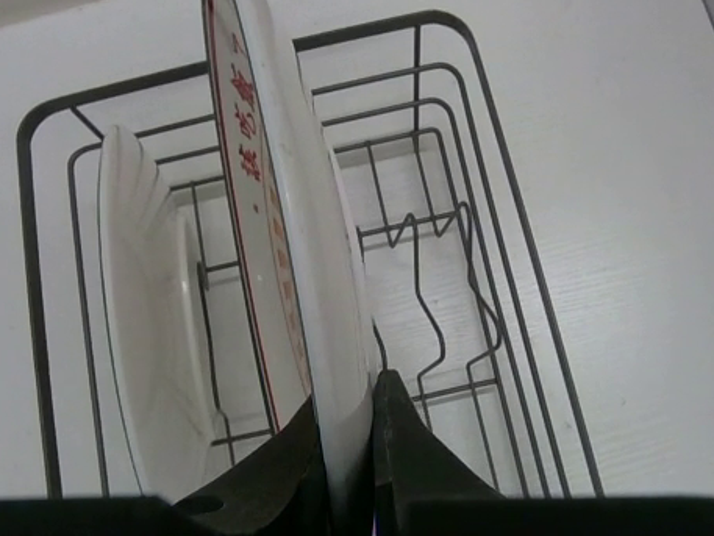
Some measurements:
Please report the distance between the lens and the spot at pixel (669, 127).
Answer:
~415 millimetres.
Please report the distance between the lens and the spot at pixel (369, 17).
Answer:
~463 millimetres.
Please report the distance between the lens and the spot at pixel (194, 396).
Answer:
~295 millimetres.
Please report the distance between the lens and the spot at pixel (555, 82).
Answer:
~433 millimetres.
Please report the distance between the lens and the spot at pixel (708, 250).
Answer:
~390 millimetres.
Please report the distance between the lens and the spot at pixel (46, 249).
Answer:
~445 millimetres.
